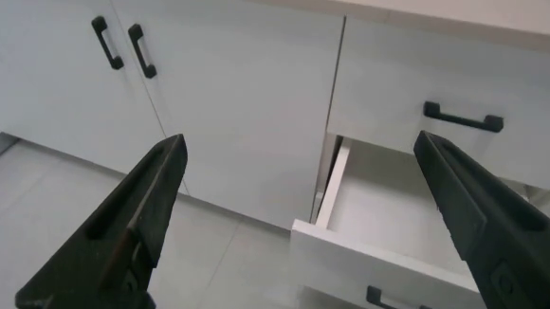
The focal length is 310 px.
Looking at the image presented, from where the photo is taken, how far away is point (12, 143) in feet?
3.701

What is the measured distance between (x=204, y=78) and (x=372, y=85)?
0.281 metres

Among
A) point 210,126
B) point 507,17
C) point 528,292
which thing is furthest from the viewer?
point 210,126

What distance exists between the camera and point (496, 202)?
0.087m

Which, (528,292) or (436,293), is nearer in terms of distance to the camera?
(528,292)

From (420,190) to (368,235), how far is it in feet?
0.549

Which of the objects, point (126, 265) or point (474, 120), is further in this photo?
point (474, 120)

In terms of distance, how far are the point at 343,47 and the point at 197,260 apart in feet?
2.413

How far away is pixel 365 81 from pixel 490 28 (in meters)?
0.154

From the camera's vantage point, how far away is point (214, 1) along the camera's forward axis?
0.414 m

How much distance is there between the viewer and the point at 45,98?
0.779 m

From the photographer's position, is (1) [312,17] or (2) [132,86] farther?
(2) [132,86]

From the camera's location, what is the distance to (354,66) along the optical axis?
0.416 m

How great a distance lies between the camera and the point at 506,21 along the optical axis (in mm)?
321

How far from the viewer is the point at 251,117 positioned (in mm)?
563

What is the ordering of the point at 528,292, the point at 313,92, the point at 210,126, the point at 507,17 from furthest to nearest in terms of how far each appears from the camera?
the point at 210,126, the point at 313,92, the point at 507,17, the point at 528,292

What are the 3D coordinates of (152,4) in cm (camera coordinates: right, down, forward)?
(-18.2, -22.3, 45.4)

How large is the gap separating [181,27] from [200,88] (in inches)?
4.45

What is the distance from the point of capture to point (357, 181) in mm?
657

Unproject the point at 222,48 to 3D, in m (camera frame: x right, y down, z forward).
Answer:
(-0.081, -0.163, 0.472)

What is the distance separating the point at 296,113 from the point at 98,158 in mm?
713

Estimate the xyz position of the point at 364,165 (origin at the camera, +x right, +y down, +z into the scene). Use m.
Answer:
(0.200, 0.024, 0.682)

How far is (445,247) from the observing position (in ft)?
1.893
